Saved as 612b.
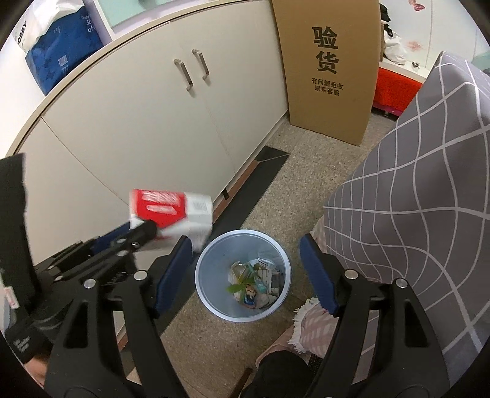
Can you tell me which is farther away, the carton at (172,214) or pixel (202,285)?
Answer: Pixel (202,285) is further away.
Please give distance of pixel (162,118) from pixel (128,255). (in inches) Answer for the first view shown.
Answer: About 17.7 inches, straight-line.
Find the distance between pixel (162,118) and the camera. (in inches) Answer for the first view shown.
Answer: Pixel (162,118) sits about 17.6 inches away.
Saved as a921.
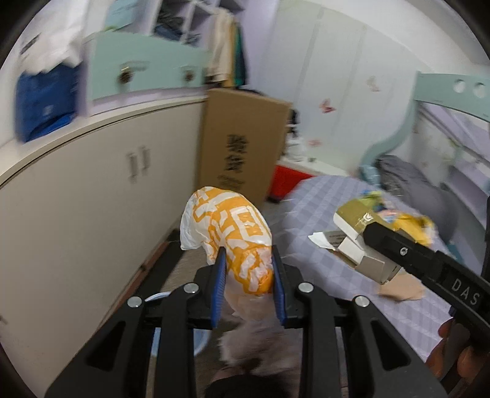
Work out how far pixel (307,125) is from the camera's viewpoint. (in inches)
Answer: The depth is 57.8 inches.
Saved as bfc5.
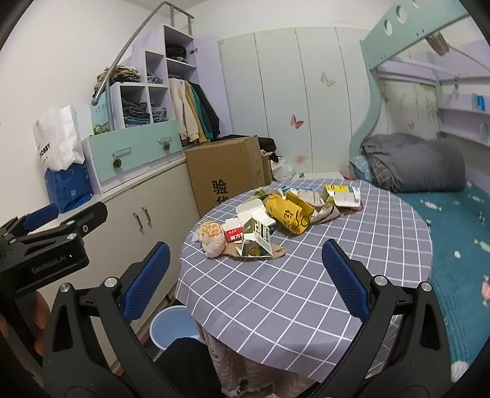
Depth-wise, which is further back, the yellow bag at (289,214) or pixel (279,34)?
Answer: Pixel (279,34) is more distant.
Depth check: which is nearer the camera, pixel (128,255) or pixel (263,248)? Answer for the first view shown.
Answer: The nearer one is pixel (128,255).
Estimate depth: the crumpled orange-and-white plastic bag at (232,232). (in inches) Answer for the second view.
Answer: Estimated at 4.8 inches.
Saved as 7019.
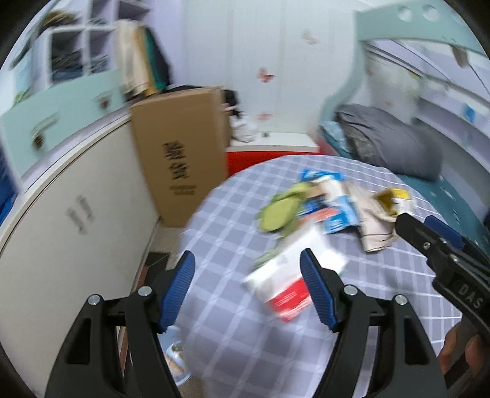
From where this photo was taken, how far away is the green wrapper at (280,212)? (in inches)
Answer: 10.1 inches.
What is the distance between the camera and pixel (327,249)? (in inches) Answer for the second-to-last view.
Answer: 4.0 inches, roughly.
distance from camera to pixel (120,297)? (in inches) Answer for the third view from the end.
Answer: Close to 25.9 inches.
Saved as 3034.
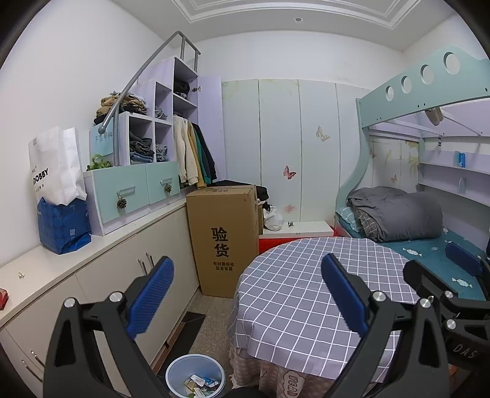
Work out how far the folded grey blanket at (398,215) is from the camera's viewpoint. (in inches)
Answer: Looks like 42.2 inches.
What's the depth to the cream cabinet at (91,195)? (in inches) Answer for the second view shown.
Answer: Roughly 16.5 inches from the viewpoint.
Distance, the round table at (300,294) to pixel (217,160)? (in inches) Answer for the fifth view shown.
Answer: Roughly 61.4 inches in a straight line.
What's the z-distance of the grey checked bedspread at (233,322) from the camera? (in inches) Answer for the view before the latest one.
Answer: I'd estimate 6.7 inches.
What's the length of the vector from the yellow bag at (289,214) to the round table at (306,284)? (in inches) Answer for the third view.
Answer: Roughly 5.6 inches in a straight line.
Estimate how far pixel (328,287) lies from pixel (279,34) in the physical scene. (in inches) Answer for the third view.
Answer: 76.7 inches
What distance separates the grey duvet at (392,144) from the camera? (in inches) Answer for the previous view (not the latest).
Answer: The camera is 34.1 inches from the grey duvet at (392,144).
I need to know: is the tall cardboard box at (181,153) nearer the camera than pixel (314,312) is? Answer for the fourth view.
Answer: no
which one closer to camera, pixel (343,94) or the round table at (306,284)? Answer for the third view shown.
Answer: Closer: the round table at (306,284)
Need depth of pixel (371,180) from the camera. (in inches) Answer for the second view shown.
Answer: About 52.5 inches from the camera.
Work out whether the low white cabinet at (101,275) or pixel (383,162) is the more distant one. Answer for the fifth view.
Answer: Pixel (383,162).
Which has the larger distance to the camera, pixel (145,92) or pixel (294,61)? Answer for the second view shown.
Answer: Pixel (294,61), I'd say.
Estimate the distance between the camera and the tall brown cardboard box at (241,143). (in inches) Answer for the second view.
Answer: Its depth is about 38.6 inches.
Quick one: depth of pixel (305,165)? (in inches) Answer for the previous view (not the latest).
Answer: Estimated at 16.4 inches.
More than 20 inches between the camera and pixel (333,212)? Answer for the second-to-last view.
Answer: no
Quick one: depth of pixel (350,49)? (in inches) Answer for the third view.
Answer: Looks like 46.9 inches.
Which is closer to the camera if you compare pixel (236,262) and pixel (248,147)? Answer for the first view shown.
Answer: Pixel (236,262), by the look of it.
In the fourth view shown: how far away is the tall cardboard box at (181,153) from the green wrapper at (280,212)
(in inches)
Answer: Best guess: 30.7 inches.
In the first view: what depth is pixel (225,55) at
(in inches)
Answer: Somewhere near 20.1 inches.
